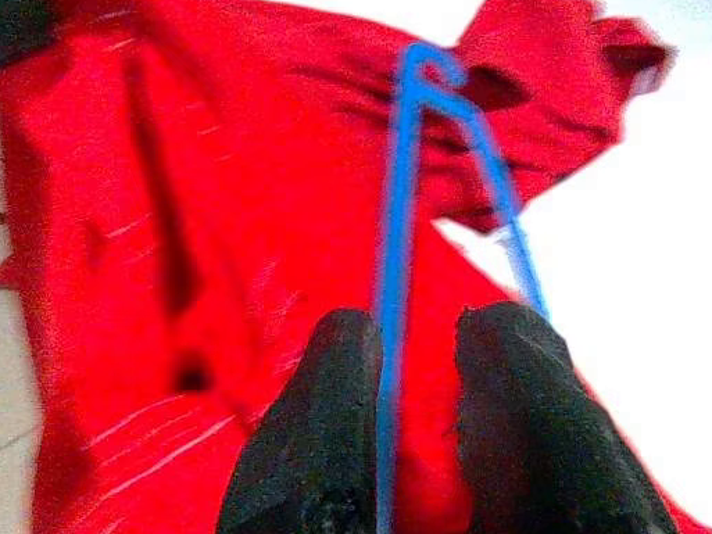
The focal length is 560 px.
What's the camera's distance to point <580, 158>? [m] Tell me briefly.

Estimated at 0.262 m.

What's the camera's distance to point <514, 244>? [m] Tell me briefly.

Estimated at 0.231 m.

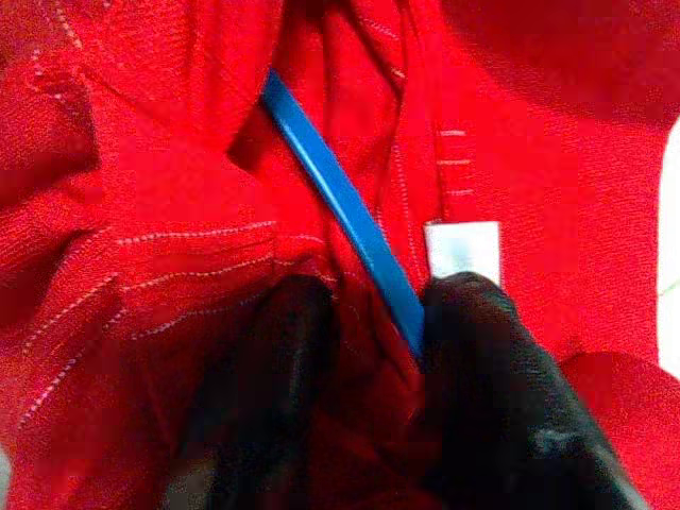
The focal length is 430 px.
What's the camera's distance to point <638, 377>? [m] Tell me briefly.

Estimated at 0.099 m.

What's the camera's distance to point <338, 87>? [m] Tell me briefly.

Estimated at 0.094 m.

